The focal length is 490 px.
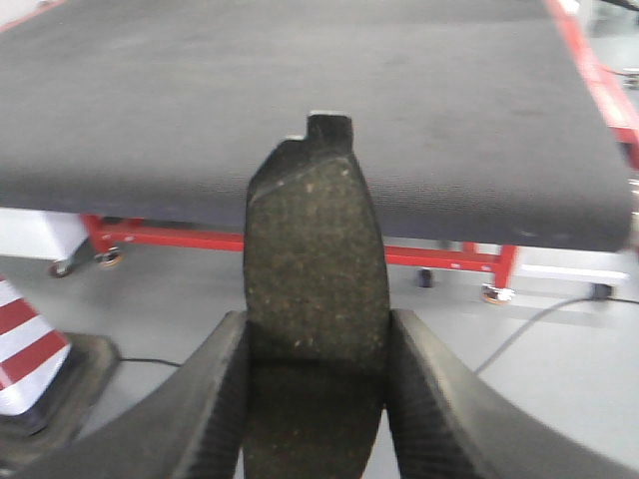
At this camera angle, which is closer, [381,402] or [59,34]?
[381,402]

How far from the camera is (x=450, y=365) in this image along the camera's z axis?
95 millimetres

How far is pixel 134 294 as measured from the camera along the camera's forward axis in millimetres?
1645

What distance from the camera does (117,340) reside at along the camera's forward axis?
1.503 m

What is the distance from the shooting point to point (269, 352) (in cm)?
11.7

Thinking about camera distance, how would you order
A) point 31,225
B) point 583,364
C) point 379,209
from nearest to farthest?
point 379,209
point 583,364
point 31,225

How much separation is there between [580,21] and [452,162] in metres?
0.602

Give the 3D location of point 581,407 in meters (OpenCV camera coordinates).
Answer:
(0.674, 0.475, 1.278)

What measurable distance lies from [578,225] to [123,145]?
0.587m

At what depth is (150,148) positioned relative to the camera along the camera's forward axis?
26.78 inches

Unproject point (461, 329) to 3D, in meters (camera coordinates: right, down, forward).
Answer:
(0.427, 0.320, 1.485)

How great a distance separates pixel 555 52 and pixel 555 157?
13.49 inches

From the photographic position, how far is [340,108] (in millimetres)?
728

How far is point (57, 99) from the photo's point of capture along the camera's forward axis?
830 millimetres

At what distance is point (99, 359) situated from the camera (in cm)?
139.5

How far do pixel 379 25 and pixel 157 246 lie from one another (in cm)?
120.0

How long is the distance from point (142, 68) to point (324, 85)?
14.14 inches

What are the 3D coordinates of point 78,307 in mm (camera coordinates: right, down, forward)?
(-786, 275, 1614)

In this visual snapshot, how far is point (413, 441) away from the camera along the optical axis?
0.304ft

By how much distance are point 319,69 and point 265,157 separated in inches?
11.09

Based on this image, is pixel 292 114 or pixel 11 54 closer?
pixel 292 114

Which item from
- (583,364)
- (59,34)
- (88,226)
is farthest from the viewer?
(88,226)

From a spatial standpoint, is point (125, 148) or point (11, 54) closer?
point (125, 148)
